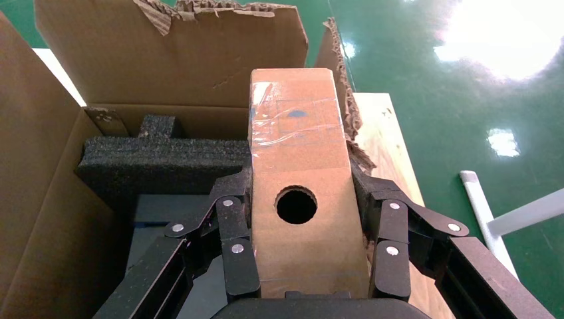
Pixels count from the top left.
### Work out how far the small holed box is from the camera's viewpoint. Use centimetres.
The depth of the small holed box is 14cm.

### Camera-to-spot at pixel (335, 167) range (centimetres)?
The distance between the lens and the spot at pixel (335, 167) is 15cm.

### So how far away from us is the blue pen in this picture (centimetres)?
I can't find the blue pen in this picture.

